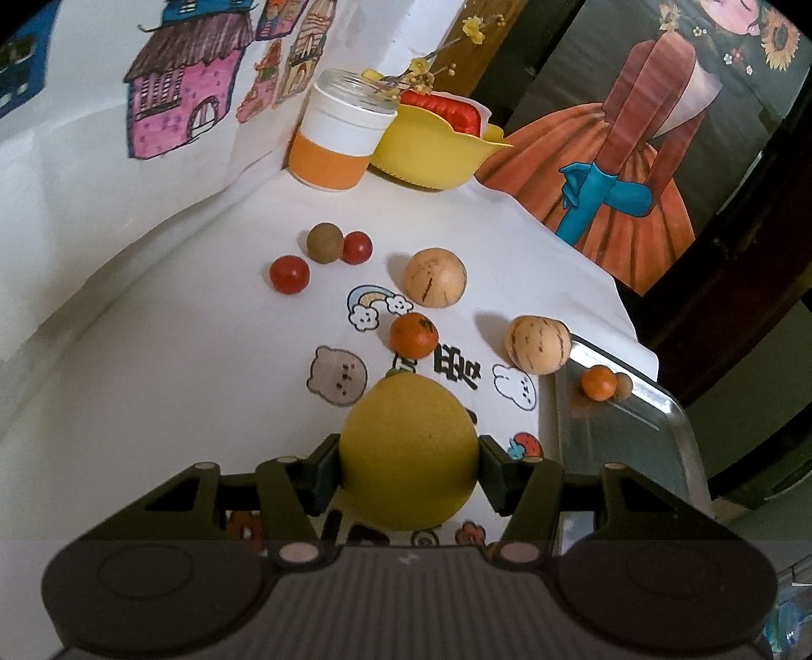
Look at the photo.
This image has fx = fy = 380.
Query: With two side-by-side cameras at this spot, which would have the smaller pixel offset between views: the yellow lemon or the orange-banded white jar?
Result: The orange-banded white jar
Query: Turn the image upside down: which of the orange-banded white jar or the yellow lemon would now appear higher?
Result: The yellow lemon
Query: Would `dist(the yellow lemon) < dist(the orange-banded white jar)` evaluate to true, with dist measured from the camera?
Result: Yes
